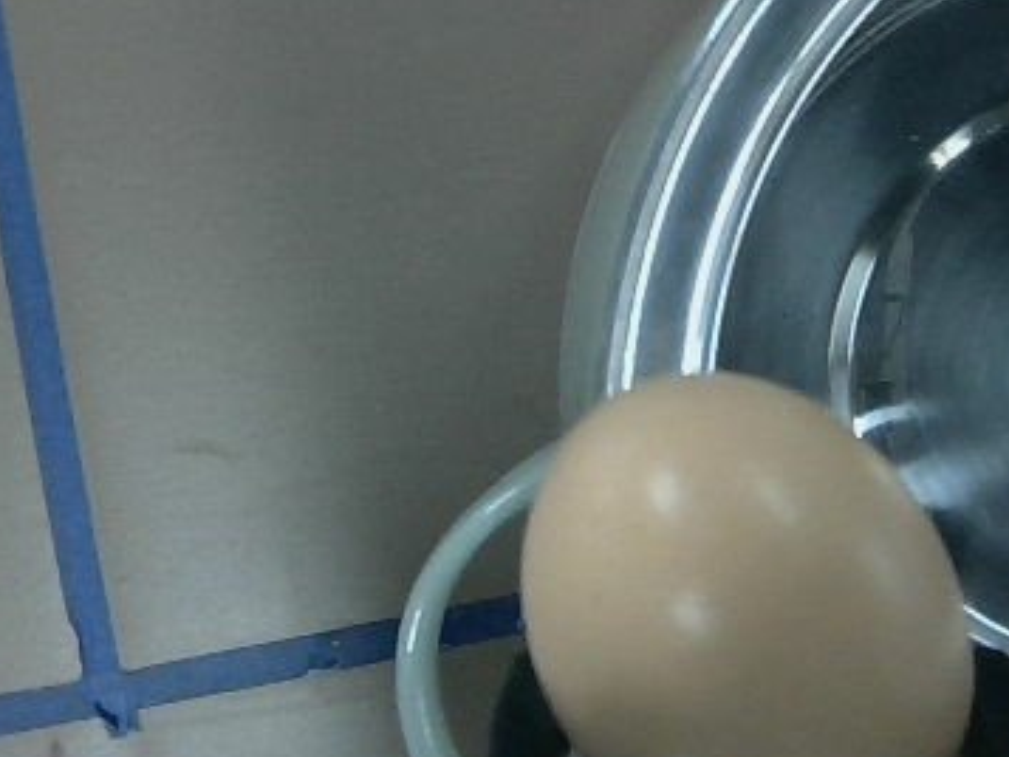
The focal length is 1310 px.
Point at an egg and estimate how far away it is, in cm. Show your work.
Pixel: (750, 651)
Endpoints: (575, 747), (917, 506)
Apparent span = √((917 − 575)² + (747 − 506)²) = 418 px
Actual span ≈ 4.5 cm
Distance from the camera = focal length × actual span / apparent span = 1310 × 4.5 / 418 = 14.1 cm
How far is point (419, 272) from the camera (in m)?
0.328
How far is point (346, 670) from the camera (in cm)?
32.7
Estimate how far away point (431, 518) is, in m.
0.328
